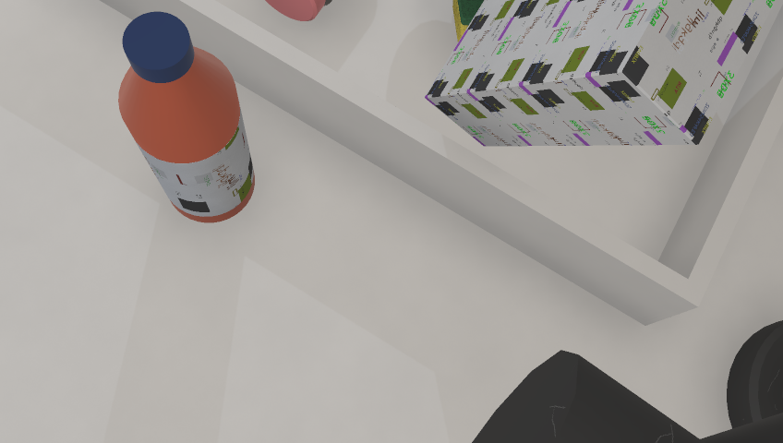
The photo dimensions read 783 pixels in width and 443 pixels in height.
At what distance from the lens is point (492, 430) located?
0.220 m

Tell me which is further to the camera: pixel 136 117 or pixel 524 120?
pixel 524 120

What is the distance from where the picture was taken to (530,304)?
0.515 m

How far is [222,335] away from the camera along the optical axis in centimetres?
48.7

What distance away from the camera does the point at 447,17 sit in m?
0.571

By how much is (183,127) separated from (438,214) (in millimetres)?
212

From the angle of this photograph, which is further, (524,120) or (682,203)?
(682,203)

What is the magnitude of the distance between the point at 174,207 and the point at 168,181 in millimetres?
77

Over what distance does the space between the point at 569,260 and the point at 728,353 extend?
139 mm

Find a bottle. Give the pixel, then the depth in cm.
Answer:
(186,119), 36.9 cm

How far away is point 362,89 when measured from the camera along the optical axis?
466mm

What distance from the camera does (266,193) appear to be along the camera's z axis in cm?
51.9

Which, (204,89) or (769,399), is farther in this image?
(769,399)

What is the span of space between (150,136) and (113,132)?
0.162 m

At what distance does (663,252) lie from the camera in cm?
53.0

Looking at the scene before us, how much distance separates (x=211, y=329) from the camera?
488 mm

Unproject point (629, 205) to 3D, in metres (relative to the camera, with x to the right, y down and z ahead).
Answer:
(0.175, -0.012, 0.541)

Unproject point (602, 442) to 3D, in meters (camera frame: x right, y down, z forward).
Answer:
(0.046, 0.048, 0.159)
